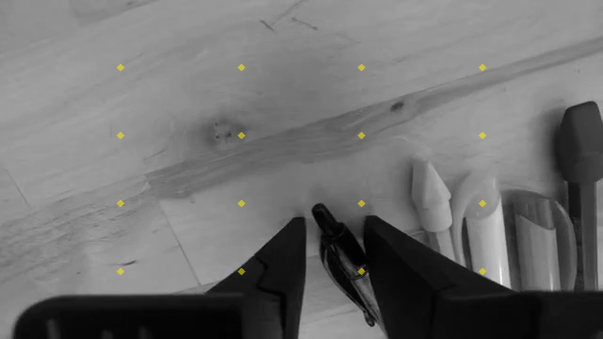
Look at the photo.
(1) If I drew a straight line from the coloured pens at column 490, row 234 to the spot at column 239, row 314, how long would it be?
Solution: Roughly 0.104 metres in a straight line.
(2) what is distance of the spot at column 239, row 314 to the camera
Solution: About 0.036 metres from the camera.
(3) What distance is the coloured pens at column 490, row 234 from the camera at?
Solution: About 0.109 metres.
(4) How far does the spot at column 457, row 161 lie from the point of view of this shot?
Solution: The camera is 0.109 metres from the spot at column 457, row 161.
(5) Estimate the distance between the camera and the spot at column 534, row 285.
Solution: 0.116 metres or so.
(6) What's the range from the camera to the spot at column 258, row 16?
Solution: The camera is 0.097 metres from the spot at column 258, row 16.
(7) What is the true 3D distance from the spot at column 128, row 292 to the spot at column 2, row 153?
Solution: roughly 0.069 metres
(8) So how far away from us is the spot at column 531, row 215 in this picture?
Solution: Approximately 0.111 metres.
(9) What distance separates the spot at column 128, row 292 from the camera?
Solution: 0.126 metres.
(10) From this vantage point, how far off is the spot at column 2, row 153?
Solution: 0.109 metres, roughly.
